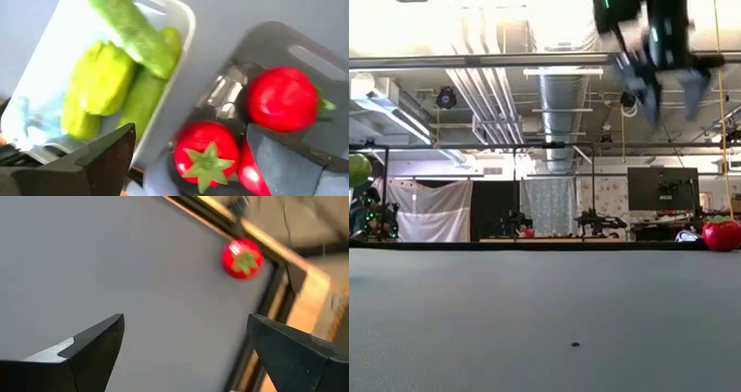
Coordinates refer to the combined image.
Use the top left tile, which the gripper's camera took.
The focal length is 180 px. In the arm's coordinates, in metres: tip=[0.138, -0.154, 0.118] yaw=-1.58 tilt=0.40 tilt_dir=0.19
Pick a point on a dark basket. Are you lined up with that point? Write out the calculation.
Dark basket: pixel (305, 49)
Spot straight below the gripper: (192, 117)
Gap right in the image: about 0.146 m
Gap up in the image: about 0.088 m
Image right, in the arm's axes = (cos(yaw), sin(yaw)) = (cos(-1.58), sin(-1.58)) = (-0.009, -1.000)
Image up, in the arm's axes = (-sin(yaw), cos(yaw)) = (1.000, -0.009)
Move = gap right * image right + gap up * image up = 0.146 * (-0.009, -1.000) + 0.088 * (1.000, -0.009) = (0.087, -0.147) m
Target = tip + move = (0.138, -0.154) + (0.087, -0.147) = (0.225, -0.301) m
Length of the move = sqrt(0.087^2 + (-0.147)^2) = 0.171 m
Lined up (within 0.02 m)? 0.171 >= 0.02, so no
